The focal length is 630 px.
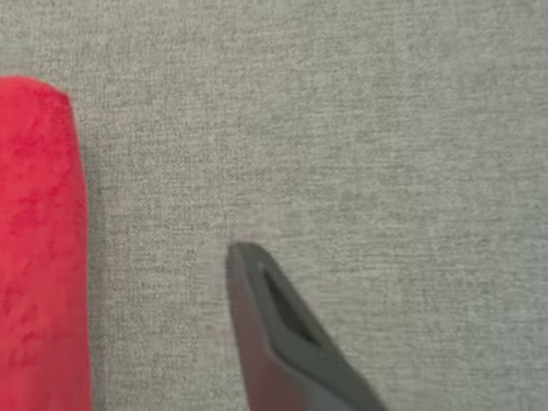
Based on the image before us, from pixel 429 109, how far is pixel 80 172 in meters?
0.10

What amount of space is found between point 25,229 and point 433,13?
0.432 feet

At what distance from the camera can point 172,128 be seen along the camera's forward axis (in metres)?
0.18

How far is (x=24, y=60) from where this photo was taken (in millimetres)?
186

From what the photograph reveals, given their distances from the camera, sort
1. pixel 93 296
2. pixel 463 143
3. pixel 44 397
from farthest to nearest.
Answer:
1. pixel 463 143
2. pixel 93 296
3. pixel 44 397

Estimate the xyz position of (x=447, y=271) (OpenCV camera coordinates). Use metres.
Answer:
(0.041, 0.017, 0.177)

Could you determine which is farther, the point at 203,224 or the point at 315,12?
the point at 315,12

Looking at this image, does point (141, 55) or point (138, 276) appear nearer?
point (138, 276)

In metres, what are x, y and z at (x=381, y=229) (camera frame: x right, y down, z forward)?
(0.026, 0.006, 0.178)

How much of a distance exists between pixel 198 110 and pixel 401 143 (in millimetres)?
55

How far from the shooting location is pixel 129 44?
19.0 centimetres

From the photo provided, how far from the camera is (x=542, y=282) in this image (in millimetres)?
179

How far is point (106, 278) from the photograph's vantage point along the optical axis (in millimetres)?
167

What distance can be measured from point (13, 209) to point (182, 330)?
55mm

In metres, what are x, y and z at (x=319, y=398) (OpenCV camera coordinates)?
(0.005, 0.023, 0.080)

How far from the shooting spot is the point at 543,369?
173mm

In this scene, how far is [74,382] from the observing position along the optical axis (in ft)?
0.48

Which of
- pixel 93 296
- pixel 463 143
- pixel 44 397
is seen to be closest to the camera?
pixel 44 397

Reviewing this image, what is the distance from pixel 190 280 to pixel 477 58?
0.10 m

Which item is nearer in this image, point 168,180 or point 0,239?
point 0,239

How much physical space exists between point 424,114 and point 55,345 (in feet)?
0.38

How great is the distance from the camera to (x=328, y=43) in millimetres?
194

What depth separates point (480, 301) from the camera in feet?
0.58
